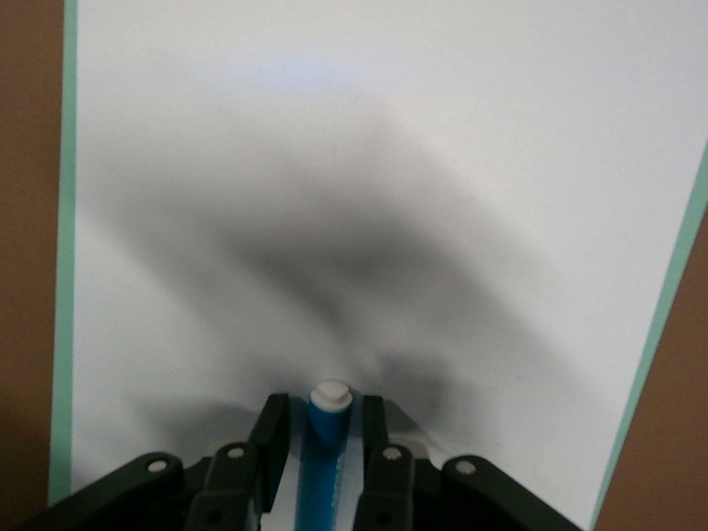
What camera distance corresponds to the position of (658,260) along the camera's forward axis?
15.1 centimetres

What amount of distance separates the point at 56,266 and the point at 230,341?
0.222 feet

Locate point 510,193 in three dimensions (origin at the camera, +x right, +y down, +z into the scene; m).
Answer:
(0.053, -0.026, 0.146)

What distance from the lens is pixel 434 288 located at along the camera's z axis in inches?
6.04

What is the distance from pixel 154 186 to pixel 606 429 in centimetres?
19.1

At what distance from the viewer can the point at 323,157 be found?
0.144 meters

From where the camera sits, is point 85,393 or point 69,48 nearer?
point 69,48

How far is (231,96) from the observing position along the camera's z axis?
14.1 centimetres

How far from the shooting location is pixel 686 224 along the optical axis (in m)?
0.149

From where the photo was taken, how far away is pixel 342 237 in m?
0.150

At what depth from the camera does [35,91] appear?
141 mm

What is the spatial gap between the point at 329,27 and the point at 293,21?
11mm

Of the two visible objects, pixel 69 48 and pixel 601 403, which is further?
pixel 601 403

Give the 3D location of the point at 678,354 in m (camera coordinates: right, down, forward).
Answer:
(0.121, 0.033, 0.159)

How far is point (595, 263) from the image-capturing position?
0.151 meters

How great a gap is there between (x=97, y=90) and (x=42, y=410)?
0.402 ft

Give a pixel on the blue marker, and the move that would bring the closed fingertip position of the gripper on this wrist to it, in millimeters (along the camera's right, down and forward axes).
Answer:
(324, 454), offset (-1, 7, -12)

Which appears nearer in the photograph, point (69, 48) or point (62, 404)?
point (69, 48)
